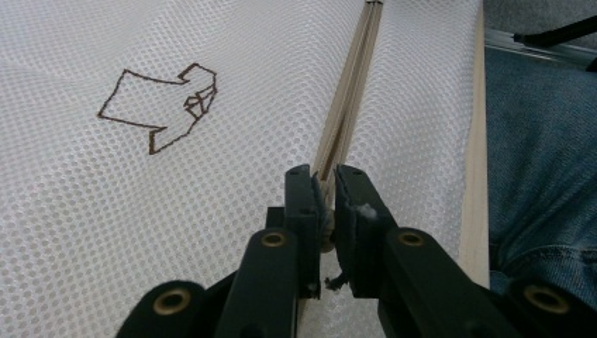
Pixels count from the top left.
From the lens, the zipper @ [352, 92] is about 18 centimetres away.
As far as I can tell, the surface at [92, 73] is 18 centimetres from the camera.
The depth of the surface at [469, 137] is 18 centimetres.
